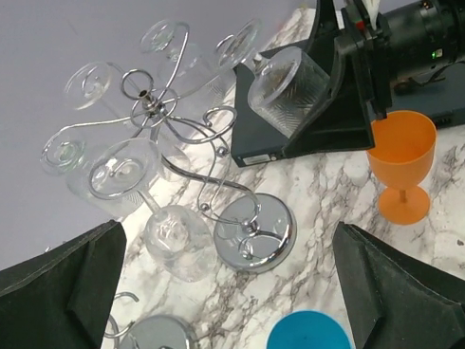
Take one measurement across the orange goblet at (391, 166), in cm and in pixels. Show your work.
Real size ≈ 7.2 cm
Endpoints: (370, 164), (429, 170)
Size in pixels = √((429 - 370)² + (170 - 164)²) = 59 px
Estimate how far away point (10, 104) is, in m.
0.571
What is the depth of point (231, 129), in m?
0.806
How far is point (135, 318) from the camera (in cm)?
64.3
